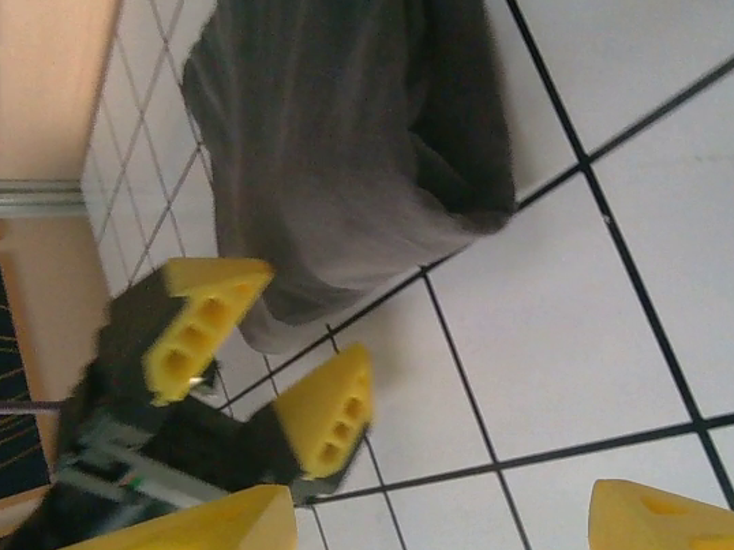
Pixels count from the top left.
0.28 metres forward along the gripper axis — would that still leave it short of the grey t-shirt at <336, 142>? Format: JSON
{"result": false}

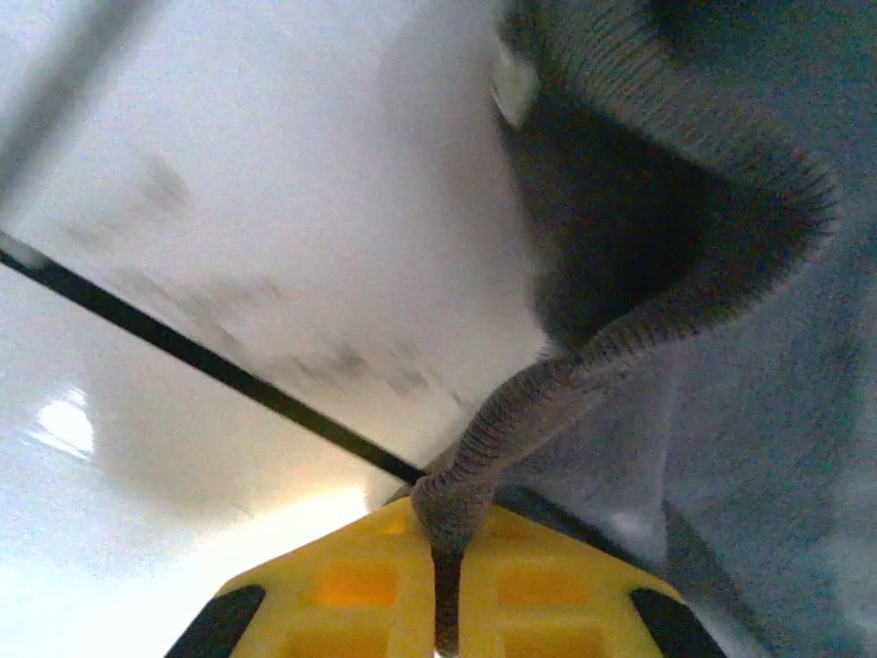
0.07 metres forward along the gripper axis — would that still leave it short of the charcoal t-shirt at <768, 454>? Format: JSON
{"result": false}

